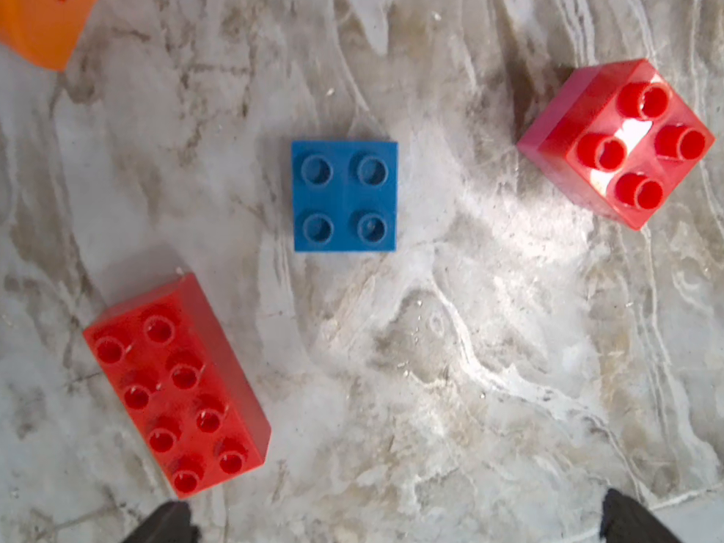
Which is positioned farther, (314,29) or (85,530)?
(85,530)

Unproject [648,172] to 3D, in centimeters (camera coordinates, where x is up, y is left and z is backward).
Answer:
(2.6, -8.0, -13.0)

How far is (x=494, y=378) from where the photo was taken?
190 millimetres

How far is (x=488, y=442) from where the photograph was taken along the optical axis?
0.199m

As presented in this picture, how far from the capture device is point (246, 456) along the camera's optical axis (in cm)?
17.2

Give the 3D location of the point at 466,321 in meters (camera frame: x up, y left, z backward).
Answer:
(-0.017, -0.039, -0.183)

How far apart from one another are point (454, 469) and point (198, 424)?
101 mm

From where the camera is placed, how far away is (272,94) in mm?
158

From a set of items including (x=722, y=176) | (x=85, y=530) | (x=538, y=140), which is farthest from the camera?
(x=85, y=530)

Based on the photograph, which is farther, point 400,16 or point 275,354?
point 275,354

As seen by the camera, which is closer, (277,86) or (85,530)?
(277,86)

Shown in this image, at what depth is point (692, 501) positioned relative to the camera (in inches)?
8.36

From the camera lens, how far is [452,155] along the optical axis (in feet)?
0.541

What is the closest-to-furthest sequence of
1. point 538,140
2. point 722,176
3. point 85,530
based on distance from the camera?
point 538,140, point 722,176, point 85,530

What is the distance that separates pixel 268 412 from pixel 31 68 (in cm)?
13.0

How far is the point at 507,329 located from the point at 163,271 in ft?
0.408

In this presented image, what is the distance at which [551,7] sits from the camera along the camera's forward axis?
0.151 m

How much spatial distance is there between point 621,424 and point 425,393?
84 mm

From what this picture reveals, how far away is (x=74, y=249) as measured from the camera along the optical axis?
0.171 m

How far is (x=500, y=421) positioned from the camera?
7.72 inches

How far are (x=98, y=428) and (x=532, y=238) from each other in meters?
0.170

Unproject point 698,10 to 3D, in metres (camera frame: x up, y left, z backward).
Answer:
(0.081, -0.112, -0.152)

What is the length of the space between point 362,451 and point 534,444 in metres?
0.070
